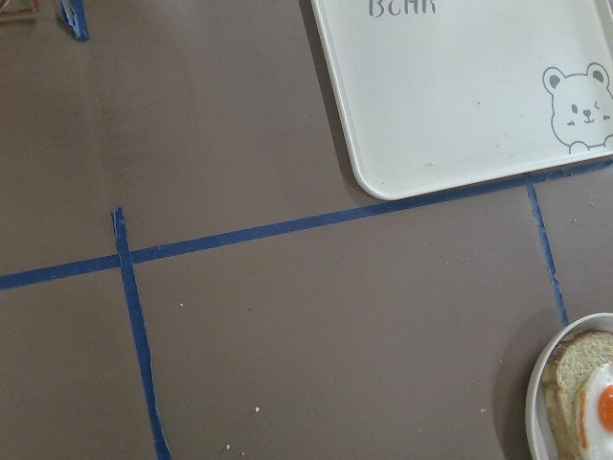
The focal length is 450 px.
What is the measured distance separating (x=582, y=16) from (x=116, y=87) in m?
0.53

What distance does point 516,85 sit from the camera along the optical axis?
1.567 feet

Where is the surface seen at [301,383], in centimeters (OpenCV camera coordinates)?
(-0.5, 12.5, 36.7)

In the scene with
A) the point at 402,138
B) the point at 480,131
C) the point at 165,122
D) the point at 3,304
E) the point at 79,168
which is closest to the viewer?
the point at 3,304

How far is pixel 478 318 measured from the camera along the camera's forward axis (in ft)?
1.40

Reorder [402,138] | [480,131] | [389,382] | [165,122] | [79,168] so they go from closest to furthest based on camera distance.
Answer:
[79,168]
[165,122]
[389,382]
[402,138]
[480,131]

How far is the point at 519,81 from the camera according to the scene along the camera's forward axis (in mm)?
479

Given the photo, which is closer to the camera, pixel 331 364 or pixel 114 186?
pixel 114 186

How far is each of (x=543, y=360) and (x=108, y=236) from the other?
1.283ft

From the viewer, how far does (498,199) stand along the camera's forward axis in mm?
453

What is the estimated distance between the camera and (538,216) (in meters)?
0.47

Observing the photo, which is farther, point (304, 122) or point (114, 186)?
point (304, 122)

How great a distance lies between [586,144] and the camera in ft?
1.64

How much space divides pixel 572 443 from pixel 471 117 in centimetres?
32.4

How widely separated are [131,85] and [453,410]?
395 millimetres

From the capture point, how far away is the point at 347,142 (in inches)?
15.81

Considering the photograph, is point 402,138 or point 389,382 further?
point 402,138

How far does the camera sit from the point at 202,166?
365 mm

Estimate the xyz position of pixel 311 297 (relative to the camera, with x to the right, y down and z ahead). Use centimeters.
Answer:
(0.4, 5.5, 37.9)

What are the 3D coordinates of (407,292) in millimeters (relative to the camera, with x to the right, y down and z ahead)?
(92, 55, 408)

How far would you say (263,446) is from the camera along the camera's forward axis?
0.35m

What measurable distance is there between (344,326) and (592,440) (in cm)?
25.5

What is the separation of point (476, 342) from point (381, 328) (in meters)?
0.10
